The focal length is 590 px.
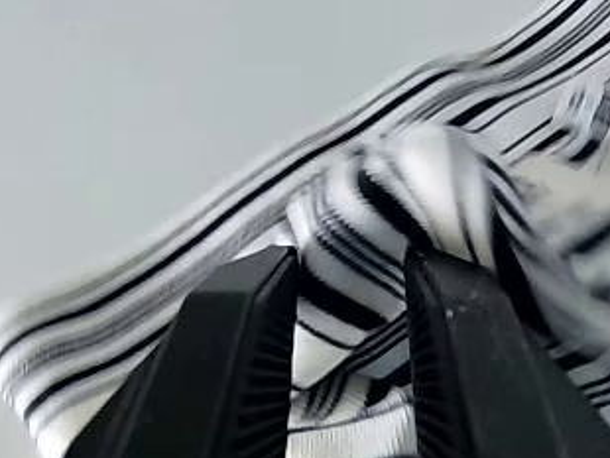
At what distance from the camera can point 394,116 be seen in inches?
7.73

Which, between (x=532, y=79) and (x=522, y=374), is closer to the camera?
(x=522, y=374)

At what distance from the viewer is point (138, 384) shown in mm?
66

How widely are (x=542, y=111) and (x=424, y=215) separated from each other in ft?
0.402

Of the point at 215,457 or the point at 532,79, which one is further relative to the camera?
the point at 532,79

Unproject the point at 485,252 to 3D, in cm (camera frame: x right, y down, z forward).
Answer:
(2.6, 0.3, 8.4)

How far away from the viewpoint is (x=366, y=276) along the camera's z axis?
0.097 meters

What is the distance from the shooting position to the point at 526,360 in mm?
63

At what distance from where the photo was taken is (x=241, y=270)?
0.086 m

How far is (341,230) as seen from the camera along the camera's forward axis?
0.094 metres

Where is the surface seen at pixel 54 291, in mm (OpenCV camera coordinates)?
(-70, 18, 177)

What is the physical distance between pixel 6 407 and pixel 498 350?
139 mm

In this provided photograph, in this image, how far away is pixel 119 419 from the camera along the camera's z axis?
0.205 feet

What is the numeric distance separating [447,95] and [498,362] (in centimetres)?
15.2

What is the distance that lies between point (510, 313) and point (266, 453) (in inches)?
1.29

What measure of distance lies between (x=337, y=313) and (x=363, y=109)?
0.372ft

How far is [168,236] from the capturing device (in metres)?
0.183

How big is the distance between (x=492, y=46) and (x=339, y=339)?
0.146 meters

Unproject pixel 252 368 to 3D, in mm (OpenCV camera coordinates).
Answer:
(-6, 16, 67)

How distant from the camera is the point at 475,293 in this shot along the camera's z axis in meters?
0.074
